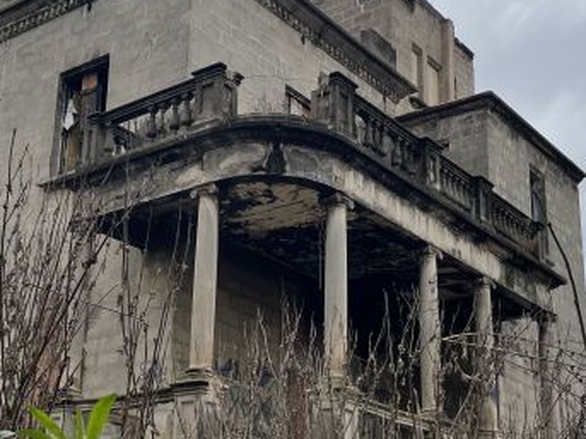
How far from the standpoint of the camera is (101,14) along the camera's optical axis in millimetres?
17696

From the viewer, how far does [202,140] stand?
13.1m

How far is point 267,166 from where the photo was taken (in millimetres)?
12815

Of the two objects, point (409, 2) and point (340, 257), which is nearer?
point (340, 257)

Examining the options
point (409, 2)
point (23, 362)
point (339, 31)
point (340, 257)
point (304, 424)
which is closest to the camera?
point (23, 362)

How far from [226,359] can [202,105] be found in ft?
12.9

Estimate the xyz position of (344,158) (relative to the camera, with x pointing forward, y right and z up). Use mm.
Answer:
(13367, 630, 759)

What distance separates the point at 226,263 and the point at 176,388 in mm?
4434

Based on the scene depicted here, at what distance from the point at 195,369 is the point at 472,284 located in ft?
19.4

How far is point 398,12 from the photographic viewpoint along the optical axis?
23167 mm

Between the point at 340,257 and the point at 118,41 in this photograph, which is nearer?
the point at 340,257

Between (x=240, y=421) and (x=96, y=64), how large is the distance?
11236 millimetres

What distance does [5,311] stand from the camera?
15.3 feet

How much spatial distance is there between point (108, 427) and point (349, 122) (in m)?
5.00

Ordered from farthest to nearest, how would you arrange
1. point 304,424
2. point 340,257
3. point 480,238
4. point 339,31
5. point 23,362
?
point 339,31, point 480,238, point 340,257, point 304,424, point 23,362

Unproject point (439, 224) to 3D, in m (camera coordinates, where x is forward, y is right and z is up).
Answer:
(15.10, 2.05, -0.08)

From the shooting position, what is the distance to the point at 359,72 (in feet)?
65.9

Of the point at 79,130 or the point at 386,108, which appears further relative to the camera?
the point at 386,108

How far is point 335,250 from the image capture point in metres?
13.0

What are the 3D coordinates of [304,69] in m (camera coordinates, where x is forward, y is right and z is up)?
(18.64, 0.20, 2.59)

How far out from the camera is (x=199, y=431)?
7.01 metres

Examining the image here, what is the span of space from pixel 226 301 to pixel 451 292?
12.0 feet

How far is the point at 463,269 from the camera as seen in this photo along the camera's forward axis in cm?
1558
